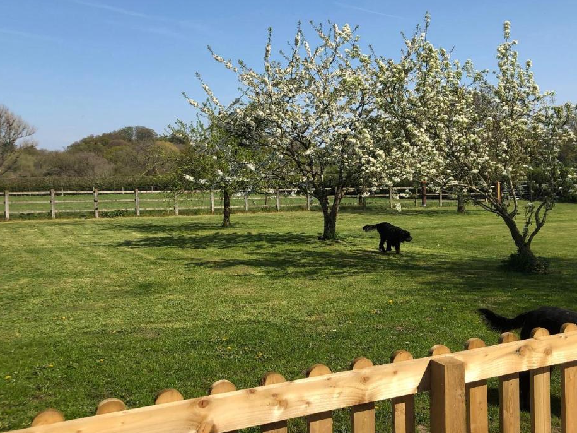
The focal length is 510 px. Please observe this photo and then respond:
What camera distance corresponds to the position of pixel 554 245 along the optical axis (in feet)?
50.5

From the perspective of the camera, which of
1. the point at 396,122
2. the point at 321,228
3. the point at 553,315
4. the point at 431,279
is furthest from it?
the point at 321,228

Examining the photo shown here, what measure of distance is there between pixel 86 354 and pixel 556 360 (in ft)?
17.2

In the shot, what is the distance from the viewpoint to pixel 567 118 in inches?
426

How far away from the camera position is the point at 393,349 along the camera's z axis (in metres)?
5.89

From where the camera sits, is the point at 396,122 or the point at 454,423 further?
the point at 396,122

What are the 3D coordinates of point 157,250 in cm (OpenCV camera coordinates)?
(-396, 103, 1568)

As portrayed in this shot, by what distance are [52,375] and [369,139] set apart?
31.3 ft

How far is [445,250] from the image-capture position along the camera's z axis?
14988mm

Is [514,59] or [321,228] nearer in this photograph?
[514,59]

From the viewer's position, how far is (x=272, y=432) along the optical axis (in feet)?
6.54

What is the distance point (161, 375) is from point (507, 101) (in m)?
9.66

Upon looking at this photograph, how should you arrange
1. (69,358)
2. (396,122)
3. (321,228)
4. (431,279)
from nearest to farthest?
1. (69,358)
2. (431,279)
3. (396,122)
4. (321,228)

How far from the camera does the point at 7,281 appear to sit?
11.0 m

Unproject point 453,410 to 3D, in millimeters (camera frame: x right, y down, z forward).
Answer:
(702, 821, 2165)

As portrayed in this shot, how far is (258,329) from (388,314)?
200 centimetres

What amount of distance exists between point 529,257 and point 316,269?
4723mm

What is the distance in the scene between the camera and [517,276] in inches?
409

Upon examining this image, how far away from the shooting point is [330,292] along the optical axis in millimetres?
9404

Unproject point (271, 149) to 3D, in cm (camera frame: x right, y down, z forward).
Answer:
(-59, -238, 1799)

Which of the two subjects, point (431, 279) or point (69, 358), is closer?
point (69, 358)

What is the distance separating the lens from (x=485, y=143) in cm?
1162

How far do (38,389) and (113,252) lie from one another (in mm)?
10583
